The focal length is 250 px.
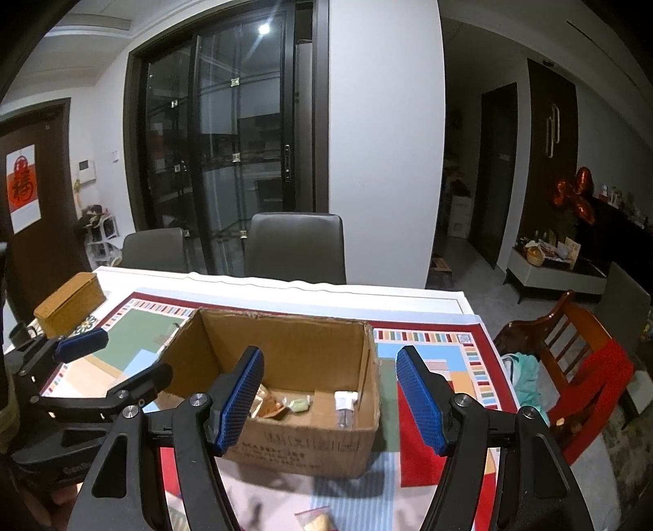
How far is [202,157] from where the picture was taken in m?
1.369

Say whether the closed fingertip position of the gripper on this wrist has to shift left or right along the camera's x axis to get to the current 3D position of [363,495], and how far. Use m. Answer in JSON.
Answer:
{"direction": "right", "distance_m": 0.039}

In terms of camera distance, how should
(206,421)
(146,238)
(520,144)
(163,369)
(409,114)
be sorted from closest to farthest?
(206,421)
(163,369)
(146,238)
(409,114)
(520,144)

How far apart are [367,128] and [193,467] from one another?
1.336 m

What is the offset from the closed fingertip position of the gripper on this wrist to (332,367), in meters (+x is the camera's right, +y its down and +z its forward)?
(0.002, 0.081, 0.205)

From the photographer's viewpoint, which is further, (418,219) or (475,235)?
(475,235)

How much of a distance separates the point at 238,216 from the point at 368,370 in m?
1.536

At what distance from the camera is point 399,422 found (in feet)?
1.047

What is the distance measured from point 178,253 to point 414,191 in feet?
3.745

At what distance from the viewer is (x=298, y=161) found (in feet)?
4.302

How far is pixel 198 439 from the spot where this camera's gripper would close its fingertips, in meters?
0.083

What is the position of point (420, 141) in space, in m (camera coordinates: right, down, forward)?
(0.454, -0.706, 1.075)

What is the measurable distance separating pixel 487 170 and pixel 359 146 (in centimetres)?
241.5

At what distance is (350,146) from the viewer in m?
1.142

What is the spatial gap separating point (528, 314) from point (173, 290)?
7.887ft

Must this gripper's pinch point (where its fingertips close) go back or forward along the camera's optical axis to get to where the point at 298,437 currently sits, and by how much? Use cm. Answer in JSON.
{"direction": "forward", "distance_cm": 5.1}

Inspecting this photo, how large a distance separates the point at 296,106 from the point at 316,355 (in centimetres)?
137.1

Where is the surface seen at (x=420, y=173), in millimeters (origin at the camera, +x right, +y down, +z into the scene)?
(464, -557, 1159)

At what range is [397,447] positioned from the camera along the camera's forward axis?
28.2 cm

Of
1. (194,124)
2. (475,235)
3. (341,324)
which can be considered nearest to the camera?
(341,324)

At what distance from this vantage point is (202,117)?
4.025 ft

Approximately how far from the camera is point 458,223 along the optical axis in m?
3.093

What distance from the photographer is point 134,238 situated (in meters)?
0.810

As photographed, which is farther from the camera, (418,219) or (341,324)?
(418,219)

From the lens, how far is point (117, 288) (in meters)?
0.644

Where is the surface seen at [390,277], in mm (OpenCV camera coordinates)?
(360, -20, 1473)
